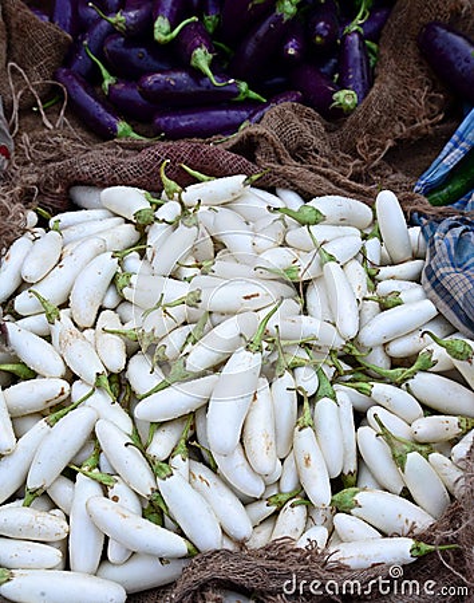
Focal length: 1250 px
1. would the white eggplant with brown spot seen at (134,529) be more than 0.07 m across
Nope.
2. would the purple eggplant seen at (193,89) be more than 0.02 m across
Yep.
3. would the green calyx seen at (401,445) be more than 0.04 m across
Nope.
